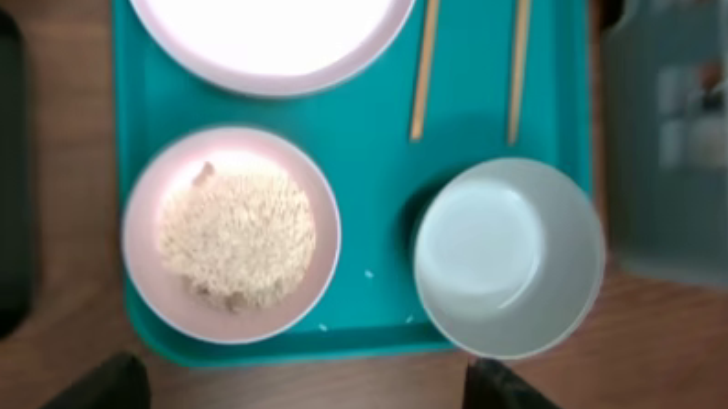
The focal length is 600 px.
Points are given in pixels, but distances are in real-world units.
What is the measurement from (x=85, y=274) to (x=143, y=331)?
0.051 meters

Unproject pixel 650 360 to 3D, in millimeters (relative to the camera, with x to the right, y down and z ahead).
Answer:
(203, 111, 451)

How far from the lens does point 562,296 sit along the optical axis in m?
0.395

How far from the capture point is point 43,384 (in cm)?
35.1

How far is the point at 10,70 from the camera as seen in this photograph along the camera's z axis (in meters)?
0.334

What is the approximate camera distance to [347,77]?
0.384 metres

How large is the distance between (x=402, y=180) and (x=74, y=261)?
213 mm

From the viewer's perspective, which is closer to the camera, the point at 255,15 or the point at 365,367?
the point at 255,15

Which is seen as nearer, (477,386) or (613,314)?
(477,386)

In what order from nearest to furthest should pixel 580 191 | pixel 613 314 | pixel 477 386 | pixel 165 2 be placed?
pixel 477 386 → pixel 165 2 → pixel 580 191 → pixel 613 314

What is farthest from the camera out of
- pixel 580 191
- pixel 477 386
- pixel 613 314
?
pixel 613 314

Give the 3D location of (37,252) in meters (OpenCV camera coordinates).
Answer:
(-0.199, 0.029, 0.346)

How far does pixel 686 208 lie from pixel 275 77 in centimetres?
25.8

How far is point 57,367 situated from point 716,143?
1.330 ft

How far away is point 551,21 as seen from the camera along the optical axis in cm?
41.6

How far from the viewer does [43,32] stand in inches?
13.41

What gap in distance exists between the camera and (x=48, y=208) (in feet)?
1.138

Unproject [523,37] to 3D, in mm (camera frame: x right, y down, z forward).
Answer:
(107, -113, 408)

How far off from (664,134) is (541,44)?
0.321 feet

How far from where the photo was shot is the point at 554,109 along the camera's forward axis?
1.378 feet

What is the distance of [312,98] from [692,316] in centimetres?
31.8

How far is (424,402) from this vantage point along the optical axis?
1.349 feet

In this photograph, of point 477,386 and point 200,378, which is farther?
point 200,378
